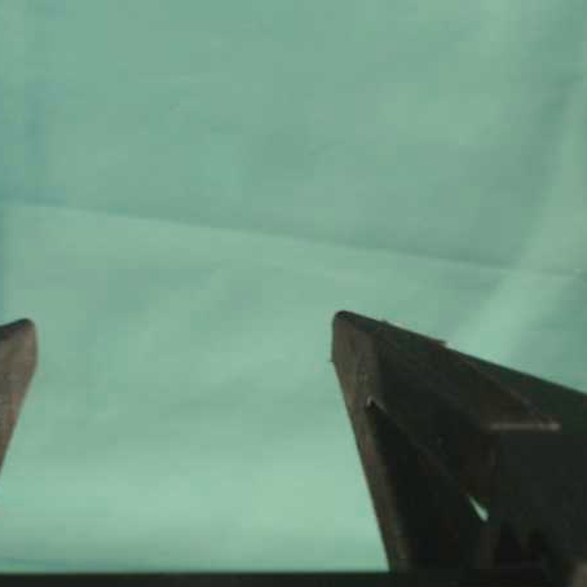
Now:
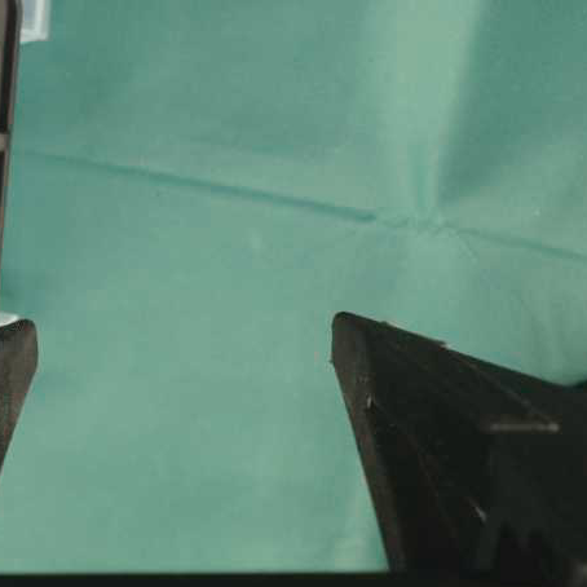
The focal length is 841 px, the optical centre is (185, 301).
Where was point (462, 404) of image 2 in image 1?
on the gripper
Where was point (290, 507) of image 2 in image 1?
[519, 53]
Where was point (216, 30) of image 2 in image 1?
out of view
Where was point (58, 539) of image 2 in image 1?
[257, 110]
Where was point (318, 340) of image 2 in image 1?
out of view
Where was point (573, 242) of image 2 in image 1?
out of view
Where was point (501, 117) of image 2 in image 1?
out of view
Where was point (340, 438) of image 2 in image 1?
out of view
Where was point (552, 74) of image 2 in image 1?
out of view
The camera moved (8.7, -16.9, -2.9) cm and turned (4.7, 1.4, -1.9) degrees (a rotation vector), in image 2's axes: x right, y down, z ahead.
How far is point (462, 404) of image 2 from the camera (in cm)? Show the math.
In image 1: it moves with the camera, so can't triangulate
Depth ≈ 10.4 cm
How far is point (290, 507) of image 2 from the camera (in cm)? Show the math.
In image 1: (519, 53)
Lens distortion: small
With the camera's turn undone = (519, 53) rotated by (-4.7, -1.4, 1.9) degrees = (496, 139)
Parallax in y = 139 - 507 = -368 px
Pixels from centre = 139 - 301 = -162 px
Depth = (focal length · move down - pixels from centre · move ahead) / parallax = (841 · (-16.9) - (-162) · (-2.9)) / (-368) = (-14212.9 - 469.8) / (-368) = -14682.7 / (-368) = 39.9 cm
